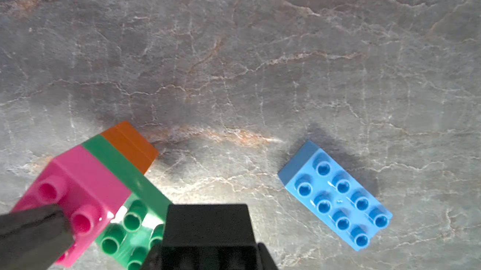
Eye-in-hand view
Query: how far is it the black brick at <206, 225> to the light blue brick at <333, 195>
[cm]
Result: ~10.3 centimeters
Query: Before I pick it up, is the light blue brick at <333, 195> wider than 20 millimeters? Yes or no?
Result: yes
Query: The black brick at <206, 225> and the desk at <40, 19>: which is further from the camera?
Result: the desk
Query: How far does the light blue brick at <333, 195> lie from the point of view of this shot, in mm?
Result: ~153 millimeters
